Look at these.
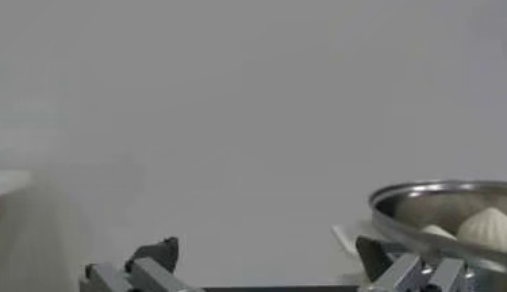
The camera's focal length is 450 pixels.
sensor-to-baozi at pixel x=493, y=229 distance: 444 mm
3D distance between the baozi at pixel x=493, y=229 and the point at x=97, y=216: 558 mm
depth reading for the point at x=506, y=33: 678 mm
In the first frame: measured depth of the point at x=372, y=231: 433 mm
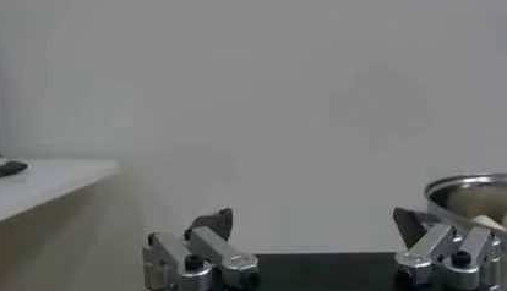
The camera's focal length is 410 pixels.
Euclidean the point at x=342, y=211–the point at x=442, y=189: 257 mm
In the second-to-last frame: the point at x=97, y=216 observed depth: 714 mm
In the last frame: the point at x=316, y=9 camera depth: 665 mm
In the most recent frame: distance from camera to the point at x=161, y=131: 732 mm
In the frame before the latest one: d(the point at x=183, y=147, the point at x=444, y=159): 408 mm
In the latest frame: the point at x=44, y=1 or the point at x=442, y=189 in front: The point at x=442, y=189
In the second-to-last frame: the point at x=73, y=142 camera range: 699 mm
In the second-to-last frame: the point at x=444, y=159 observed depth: 702 mm
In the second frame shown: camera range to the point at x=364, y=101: 678 mm
